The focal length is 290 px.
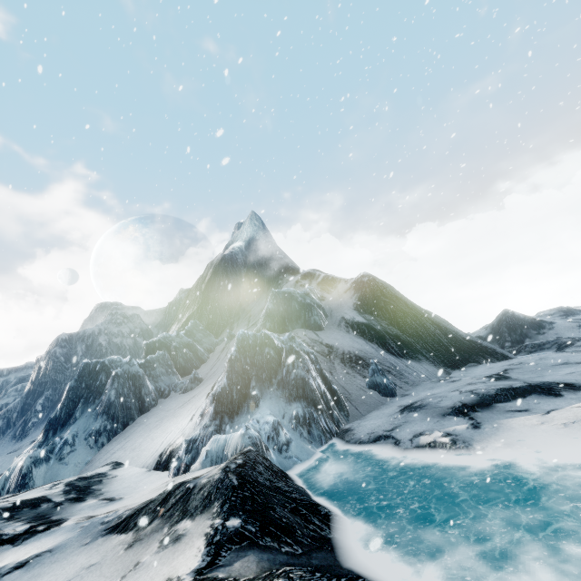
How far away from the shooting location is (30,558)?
20.8ft

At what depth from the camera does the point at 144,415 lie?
20.4 m

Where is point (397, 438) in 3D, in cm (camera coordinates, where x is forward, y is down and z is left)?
(974, 495, -358)

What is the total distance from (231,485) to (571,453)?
7323mm

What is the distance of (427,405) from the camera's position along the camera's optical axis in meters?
11.6

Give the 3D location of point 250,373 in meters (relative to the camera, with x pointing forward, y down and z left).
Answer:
(15.60, 4.46, 2.17)

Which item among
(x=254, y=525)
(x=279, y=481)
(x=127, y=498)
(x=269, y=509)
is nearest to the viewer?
(x=254, y=525)

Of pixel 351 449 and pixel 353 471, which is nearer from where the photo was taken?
pixel 353 471

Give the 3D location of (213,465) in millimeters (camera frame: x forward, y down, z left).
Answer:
(9703, 5837, 2562)

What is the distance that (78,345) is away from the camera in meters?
61.4

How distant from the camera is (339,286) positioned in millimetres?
32000

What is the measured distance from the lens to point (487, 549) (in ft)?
14.7

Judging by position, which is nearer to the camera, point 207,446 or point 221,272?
point 207,446

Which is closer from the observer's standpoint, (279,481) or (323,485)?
(279,481)

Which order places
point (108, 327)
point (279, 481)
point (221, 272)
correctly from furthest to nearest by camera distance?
point (108, 327)
point (221, 272)
point (279, 481)

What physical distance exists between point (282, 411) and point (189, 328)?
23661 mm

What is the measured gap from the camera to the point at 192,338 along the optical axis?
107ft

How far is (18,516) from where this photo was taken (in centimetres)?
896

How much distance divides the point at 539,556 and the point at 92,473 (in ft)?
55.4

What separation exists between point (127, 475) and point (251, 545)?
11.8 m

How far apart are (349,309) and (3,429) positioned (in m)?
64.4

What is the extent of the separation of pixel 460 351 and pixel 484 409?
13706mm

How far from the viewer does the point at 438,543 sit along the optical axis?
486 centimetres
